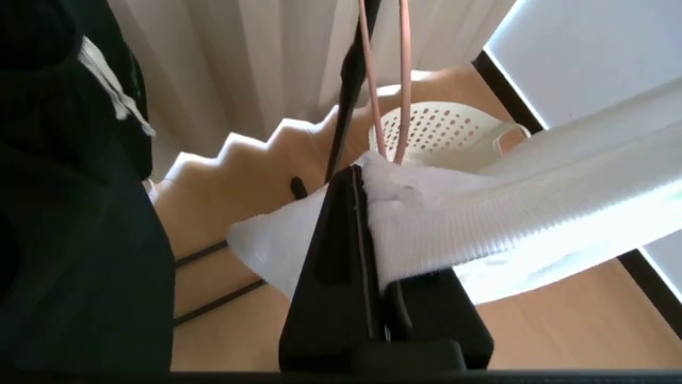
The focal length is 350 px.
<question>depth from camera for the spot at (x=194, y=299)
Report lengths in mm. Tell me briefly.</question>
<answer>The spot at (x=194, y=299) sits 1097 millimetres from the camera.</answer>
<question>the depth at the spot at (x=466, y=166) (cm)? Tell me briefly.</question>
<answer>The spot at (x=466, y=166) appears at a camera distance of 120.8 centimetres.</answer>
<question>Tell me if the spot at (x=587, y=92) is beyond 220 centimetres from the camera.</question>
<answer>No</answer>
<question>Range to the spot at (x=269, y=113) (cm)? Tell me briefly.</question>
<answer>From the lens, the spot at (x=269, y=113) is about 117.6 centimetres away.</answer>
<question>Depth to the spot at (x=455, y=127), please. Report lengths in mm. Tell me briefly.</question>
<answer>The spot at (x=455, y=127) is at a depth of 1169 millimetres.</answer>
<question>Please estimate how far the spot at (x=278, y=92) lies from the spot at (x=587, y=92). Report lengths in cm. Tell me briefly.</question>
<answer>The 3D distance between the spot at (x=278, y=92) and the spot at (x=587, y=92) comes to 106.8 centimetres.</answer>
